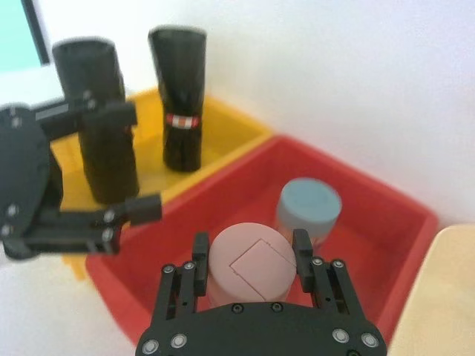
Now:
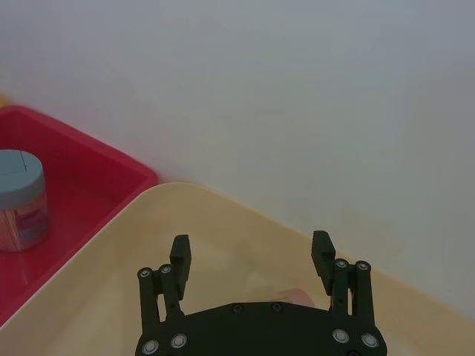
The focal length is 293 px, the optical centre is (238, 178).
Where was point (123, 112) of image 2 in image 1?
[400, 149]
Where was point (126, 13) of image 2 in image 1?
[445, 48]
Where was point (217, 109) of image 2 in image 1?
out of view
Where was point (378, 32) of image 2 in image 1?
out of view
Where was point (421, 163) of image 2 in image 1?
out of view
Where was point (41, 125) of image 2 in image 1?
[311, 160]
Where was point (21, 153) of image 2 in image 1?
[321, 189]
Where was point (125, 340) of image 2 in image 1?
out of view
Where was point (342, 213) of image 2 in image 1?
out of view
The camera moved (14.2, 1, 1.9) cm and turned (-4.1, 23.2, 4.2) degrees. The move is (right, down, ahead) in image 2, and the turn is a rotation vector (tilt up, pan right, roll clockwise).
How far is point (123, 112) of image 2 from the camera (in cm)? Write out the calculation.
Same point in image 1: (400, 149)
Lens distortion: small
With the camera's turn undone = (400, 149) rotated by (4.1, -23.2, -4.2) degrees = (265, 126)
Shift in x = 265 - 123 = 142 px
Pixels from centre = 265 - 238 = 27 px
Depth = (focal length * move right - pixels from centre * move ahead) / shift = (293 * 14.2 - 27 * 1.9) / 142 = (4160.6 - 51.3) / 142 = 4109.3 / 142 = 28.9 cm
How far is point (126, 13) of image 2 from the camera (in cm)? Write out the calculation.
Same point in image 1: (445, 48)
Lens distortion: small
With the camera's turn undone = (445, 48) rotated by (4.1, -23.2, -4.2) degrees = (295, 37)
Shift in x = 295 - 126 = 169 px
Pixels from centre = 295 - 238 = 57 px
Depth = (focal length * move right - pixels from centre * move ahead) / shift = (293 * 14.2 - 57 * 1.9) / 169 = (4160.6 - 108.3) / 169 = 4052.3 / 169 = 24.0 cm
